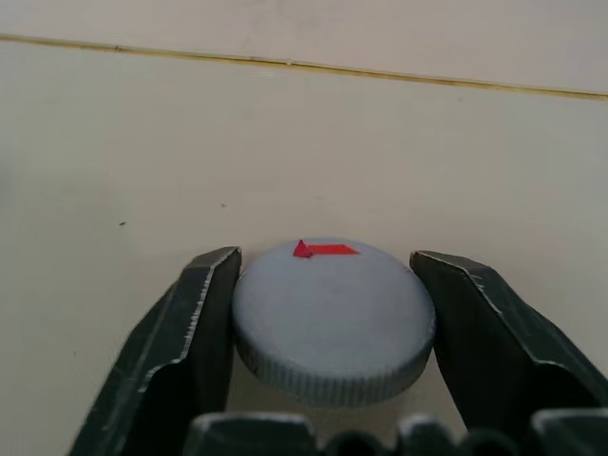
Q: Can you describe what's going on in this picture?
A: A round grey cap with ridged sides sits between the two dark jaws of a gripper, with a red arrow marking on its top. Behind it is a plain, pale surface with a few dark specks. A thin yellowish line runs across the surface near the top of the view.
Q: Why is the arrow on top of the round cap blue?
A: It isn't blue; it's red.
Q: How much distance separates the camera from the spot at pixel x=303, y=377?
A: approx. 7.0 cm
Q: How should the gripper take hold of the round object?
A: Close the two jaws evenly on its ridged sides, keeping clear of the flat top.
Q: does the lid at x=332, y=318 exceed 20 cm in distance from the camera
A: no
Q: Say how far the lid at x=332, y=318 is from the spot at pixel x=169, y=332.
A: approx. 3.3 cm
